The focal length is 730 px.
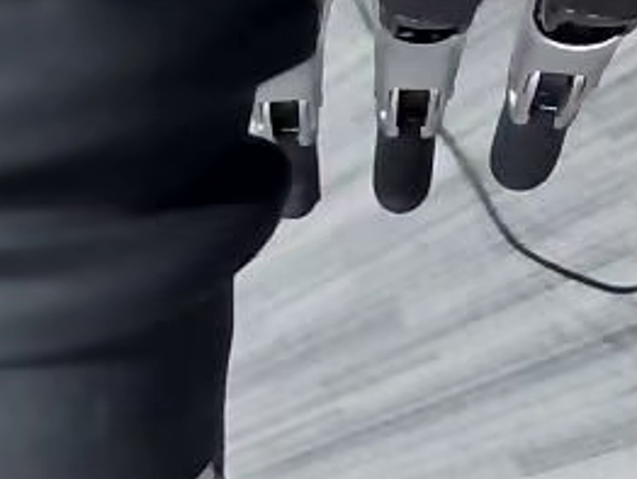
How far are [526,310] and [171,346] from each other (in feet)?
2.068

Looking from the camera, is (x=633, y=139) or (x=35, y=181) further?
(x=633, y=139)

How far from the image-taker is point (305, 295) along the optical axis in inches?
30.83

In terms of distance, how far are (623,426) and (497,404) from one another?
0.106m

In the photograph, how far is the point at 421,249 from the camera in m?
0.721

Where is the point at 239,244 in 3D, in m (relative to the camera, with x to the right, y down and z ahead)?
(-0.007, 0.001, 0.064)

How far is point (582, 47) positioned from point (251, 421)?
27.57 inches

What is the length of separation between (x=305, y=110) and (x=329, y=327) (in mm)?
621

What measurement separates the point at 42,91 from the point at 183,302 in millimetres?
20

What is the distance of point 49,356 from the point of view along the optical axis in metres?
0.055

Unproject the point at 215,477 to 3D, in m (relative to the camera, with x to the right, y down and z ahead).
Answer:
(-0.010, 0.024, 0.072)

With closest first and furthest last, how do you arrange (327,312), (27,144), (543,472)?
(27,144) → (543,472) → (327,312)

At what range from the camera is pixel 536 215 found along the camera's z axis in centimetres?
68.0

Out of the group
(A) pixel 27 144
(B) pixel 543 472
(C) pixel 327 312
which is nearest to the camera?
(A) pixel 27 144

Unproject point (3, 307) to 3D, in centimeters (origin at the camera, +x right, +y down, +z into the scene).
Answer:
(-2.3, 0.5, 5.3)

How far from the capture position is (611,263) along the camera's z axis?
0.638 metres

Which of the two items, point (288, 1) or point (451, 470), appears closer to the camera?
point (288, 1)

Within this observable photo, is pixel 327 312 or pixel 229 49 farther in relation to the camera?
pixel 327 312

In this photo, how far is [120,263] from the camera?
0.181ft

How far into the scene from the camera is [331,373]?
749 millimetres

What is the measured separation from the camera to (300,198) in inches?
6.91

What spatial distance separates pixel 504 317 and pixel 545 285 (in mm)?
45

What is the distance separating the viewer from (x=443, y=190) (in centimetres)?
72.2
